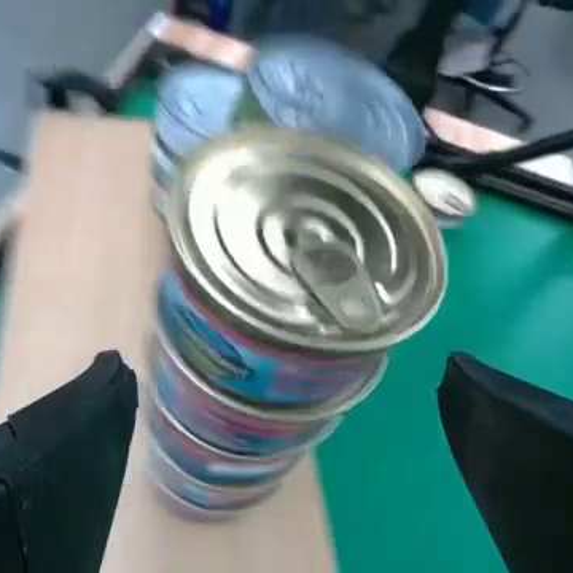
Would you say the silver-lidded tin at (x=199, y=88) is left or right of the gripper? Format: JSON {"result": "left"}
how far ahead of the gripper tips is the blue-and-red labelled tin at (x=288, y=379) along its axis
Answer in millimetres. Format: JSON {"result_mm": 43}
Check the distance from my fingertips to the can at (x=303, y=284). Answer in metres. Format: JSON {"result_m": 0.047}
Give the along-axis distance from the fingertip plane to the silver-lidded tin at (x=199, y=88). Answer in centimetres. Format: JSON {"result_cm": 29.8}
